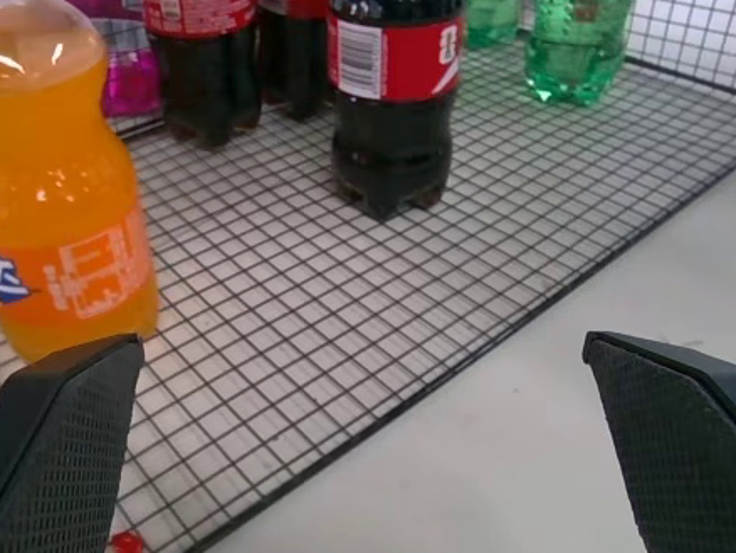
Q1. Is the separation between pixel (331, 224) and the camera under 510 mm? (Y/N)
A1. Y

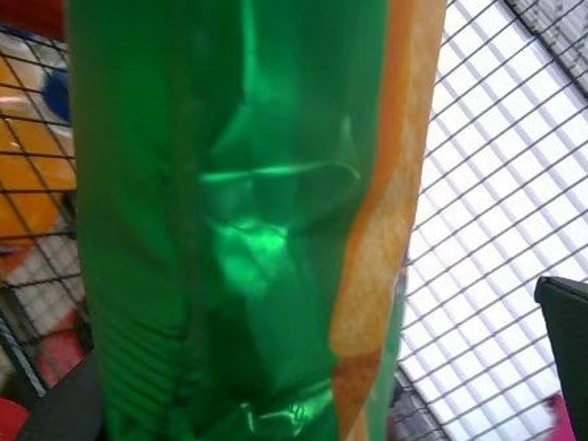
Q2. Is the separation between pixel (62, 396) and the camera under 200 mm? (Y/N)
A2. Y

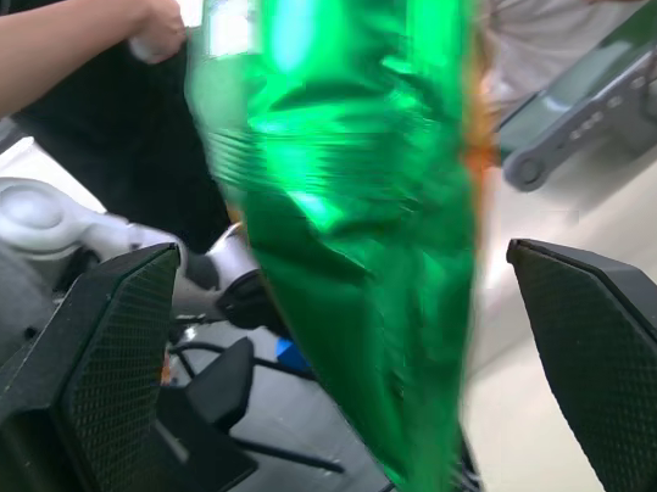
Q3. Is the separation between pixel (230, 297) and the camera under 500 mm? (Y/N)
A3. Y

